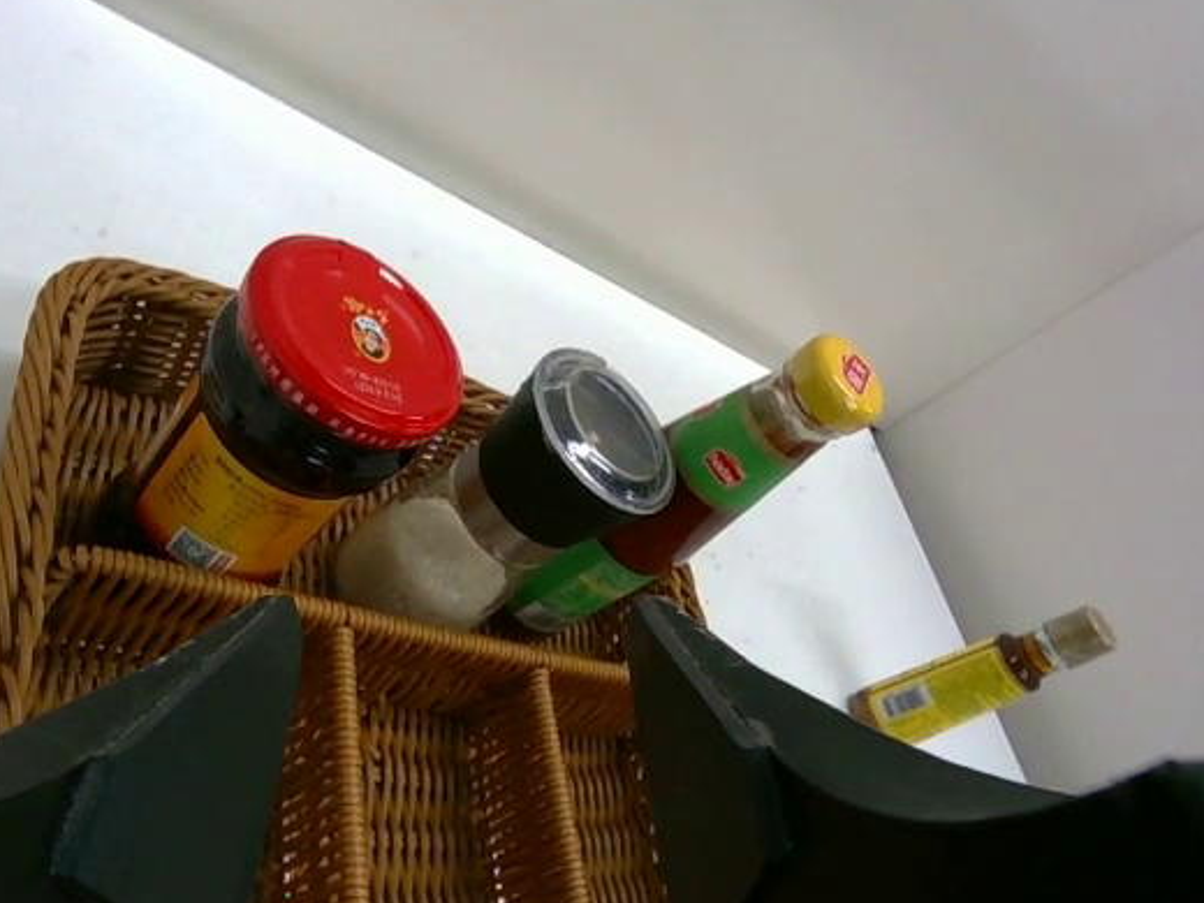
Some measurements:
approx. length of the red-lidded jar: 4.1 inches
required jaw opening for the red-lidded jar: 2.2 inches
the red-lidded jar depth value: 8.8 inches
